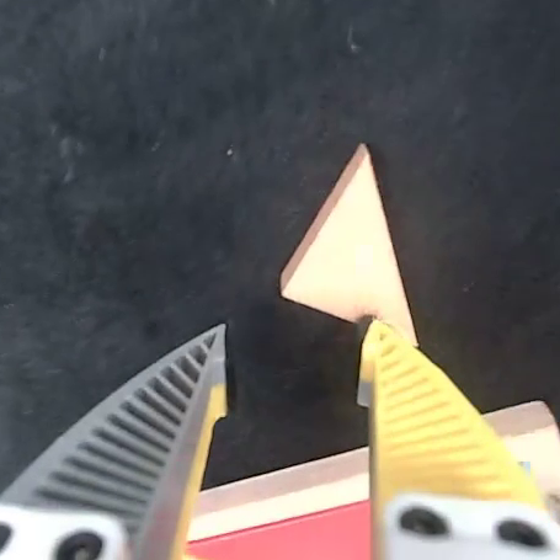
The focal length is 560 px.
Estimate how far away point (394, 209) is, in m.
0.116
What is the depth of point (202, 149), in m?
0.111
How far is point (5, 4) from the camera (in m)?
0.099
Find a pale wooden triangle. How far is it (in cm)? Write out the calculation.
Position in the image: (350, 252)
Edges: (283, 270), (391, 243)
Apparent size = sqrt((391 - 283)^2 + (270 - 243)^2) = 111 px
True size: about 2.4 cm
Depth = focal length * true size / apparent size = 560 * 2.4 / 111 = 12.1 cm
